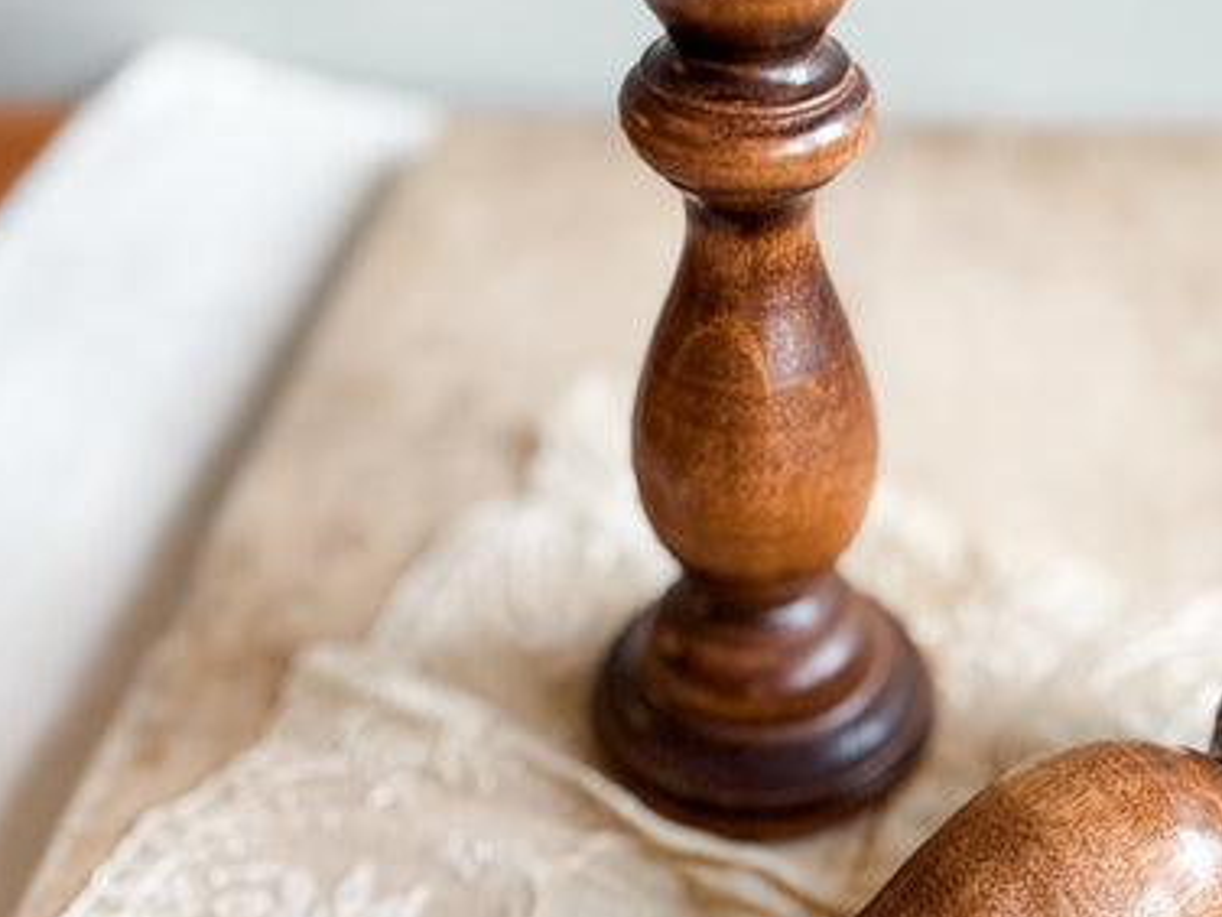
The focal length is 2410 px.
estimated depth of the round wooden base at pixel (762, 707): 16 in
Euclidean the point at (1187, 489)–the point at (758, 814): 5 in
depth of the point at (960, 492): 19 in
